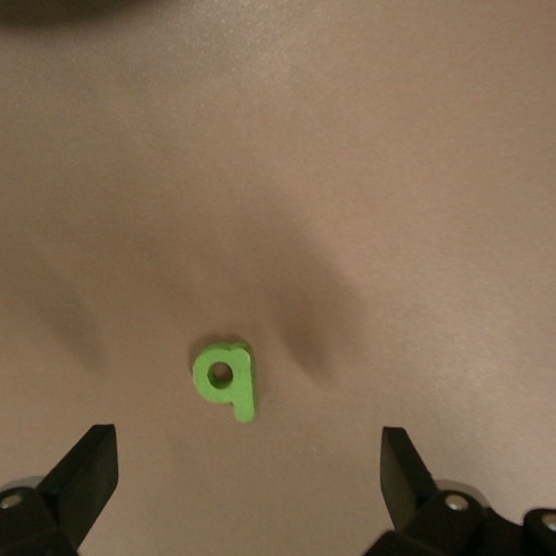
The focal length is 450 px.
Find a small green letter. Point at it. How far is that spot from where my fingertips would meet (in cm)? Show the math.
Where the fingertips would meet: at (248, 452), depth ≈ 16.4 cm
Small green letter: at (235, 388), depth ≈ 18.3 cm
Forward = object depth - fingertip depth = 18.3 - 16.4 = 1.9 cm
Right of the fingertips ≈ -0.6 cm
Down from the fingertips ≈ -1.9 cm
Total distance = sqrt(forward^2 + right^2 + down^2) = sqrt(1.9^2 + (-0.6)^2 + (-1.9)^2) = 2.8 cm
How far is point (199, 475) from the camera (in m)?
0.200
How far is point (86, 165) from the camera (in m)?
0.173
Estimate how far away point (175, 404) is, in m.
0.193
